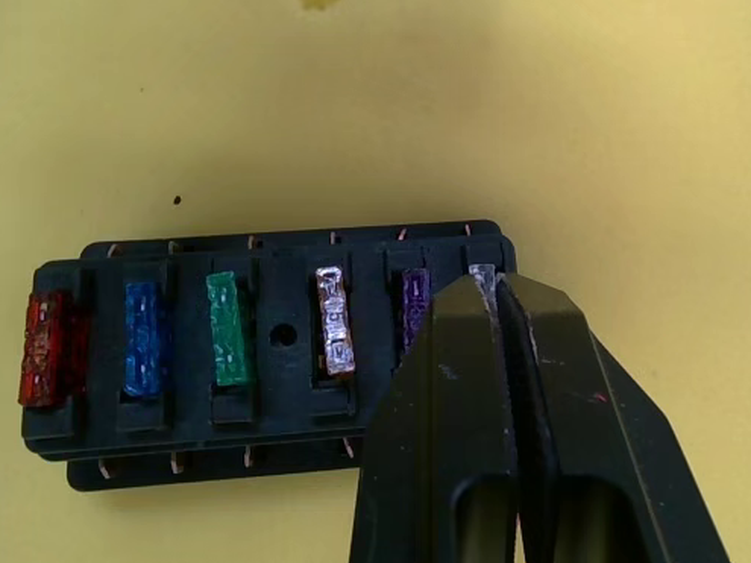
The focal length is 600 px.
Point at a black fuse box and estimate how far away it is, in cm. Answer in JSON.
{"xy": [302, 419], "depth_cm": 11.4}
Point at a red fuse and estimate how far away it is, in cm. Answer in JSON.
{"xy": [55, 336], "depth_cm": 11.4}
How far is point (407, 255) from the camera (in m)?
0.12
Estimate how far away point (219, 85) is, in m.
0.15
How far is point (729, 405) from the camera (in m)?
0.14
